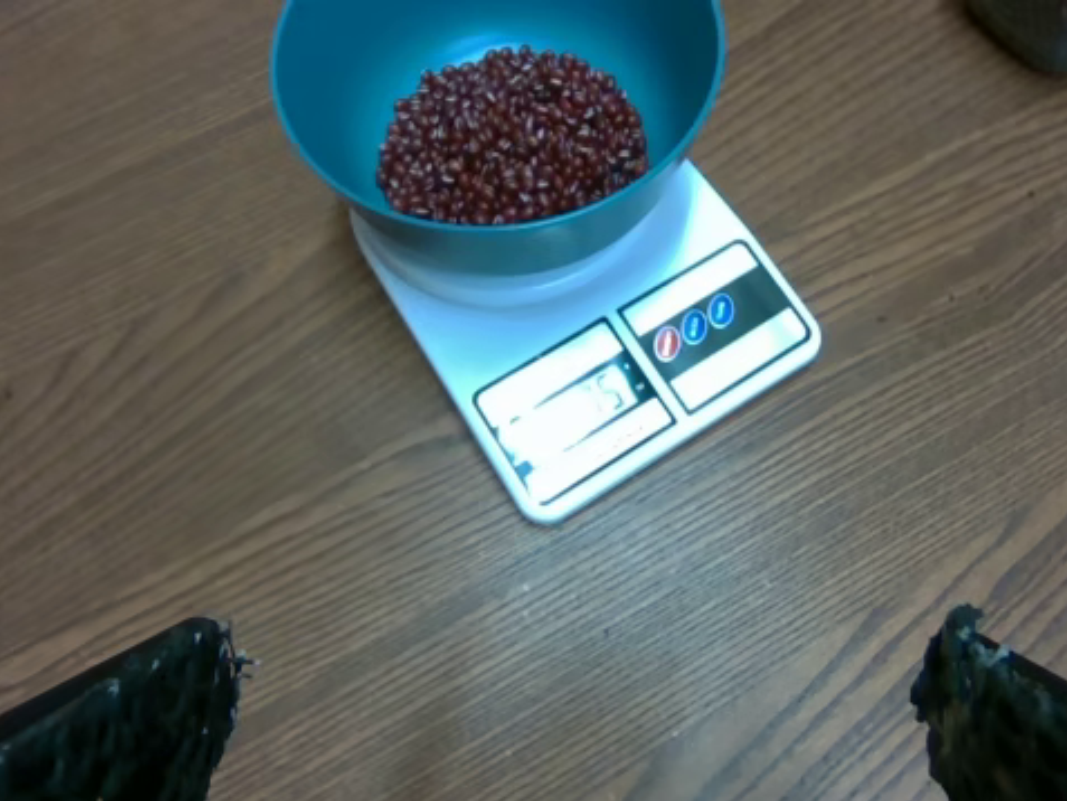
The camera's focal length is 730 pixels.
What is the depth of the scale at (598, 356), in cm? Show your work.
Real span: about 15.2 cm
Edge pixels: (441, 378), (726, 201)
Apparent span = sqrt((726 - 441)^2 + (378 - 201)^2) = 335 px
Distance = focal length * real span / apparent span = 730 * 15.2 / 335 = 33.1 cm
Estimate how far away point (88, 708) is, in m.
0.07
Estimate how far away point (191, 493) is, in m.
0.31
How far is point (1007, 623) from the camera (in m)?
0.29
